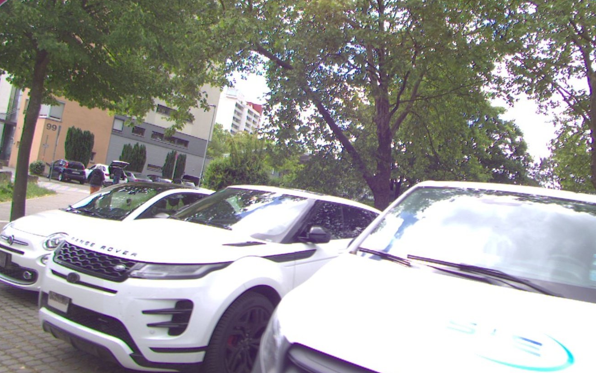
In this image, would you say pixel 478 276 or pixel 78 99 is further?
pixel 78 99

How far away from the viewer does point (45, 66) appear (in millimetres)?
8310

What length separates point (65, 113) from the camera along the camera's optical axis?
4291 cm

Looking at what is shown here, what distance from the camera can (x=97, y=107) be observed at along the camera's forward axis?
10.1 meters

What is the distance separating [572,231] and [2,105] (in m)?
59.1

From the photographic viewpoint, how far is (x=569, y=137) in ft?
72.0

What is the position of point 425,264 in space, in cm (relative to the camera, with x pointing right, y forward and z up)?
(70, 237, -41)

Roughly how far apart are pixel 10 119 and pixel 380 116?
45.5 metres

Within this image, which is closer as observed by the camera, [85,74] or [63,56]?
[63,56]

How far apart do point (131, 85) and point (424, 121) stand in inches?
504

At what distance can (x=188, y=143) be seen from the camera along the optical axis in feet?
169

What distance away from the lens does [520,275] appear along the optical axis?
212 cm

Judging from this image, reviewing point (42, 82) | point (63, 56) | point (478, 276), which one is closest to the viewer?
point (478, 276)

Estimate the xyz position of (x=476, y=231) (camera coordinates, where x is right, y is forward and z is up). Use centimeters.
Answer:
(153, 366, -36)

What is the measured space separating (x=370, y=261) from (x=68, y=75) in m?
7.85

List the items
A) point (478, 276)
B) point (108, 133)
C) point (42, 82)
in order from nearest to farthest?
1. point (478, 276)
2. point (42, 82)
3. point (108, 133)

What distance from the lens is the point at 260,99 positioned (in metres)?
15.4

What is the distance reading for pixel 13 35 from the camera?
7.69 m

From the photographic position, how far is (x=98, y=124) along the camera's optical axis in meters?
44.9

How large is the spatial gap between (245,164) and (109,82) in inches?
848

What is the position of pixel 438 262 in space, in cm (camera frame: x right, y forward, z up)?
(79, 243, -41)

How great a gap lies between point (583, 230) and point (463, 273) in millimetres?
1529
